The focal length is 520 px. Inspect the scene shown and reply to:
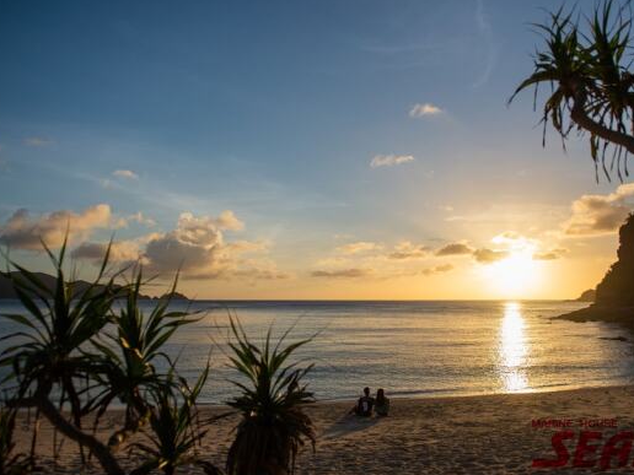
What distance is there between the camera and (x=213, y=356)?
4251cm

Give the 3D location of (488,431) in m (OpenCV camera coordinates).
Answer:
(4.40, 4.98, 13.24)

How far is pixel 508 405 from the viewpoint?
1802 centimetres

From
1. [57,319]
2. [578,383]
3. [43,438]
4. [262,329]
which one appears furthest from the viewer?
[262,329]

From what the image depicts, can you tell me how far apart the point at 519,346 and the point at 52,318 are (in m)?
52.1

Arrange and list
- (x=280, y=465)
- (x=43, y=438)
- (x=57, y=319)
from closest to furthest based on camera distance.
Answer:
(x=57, y=319), (x=280, y=465), (x=43, y=438)

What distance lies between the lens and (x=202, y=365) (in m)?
36.5

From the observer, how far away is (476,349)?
4815cm

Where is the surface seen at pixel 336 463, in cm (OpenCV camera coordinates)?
(39, 457, 1055)

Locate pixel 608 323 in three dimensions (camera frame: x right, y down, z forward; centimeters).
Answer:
(4446, 1311, 7810)

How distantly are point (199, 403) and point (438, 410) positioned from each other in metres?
10.1

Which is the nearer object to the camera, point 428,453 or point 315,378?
point 428,453

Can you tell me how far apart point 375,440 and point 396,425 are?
7.63 ft

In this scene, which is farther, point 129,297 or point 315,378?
point 315,378

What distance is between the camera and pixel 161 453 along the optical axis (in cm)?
509

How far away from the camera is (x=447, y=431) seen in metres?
13.6

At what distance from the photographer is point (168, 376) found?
14.4ft

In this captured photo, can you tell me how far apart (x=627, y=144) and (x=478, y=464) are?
7007mm

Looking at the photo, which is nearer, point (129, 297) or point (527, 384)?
point (129, 297)

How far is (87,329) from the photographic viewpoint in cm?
387

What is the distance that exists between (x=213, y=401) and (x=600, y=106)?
64.6ft

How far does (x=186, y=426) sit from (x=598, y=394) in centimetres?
1958

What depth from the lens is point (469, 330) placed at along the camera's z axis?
7619 centimetres
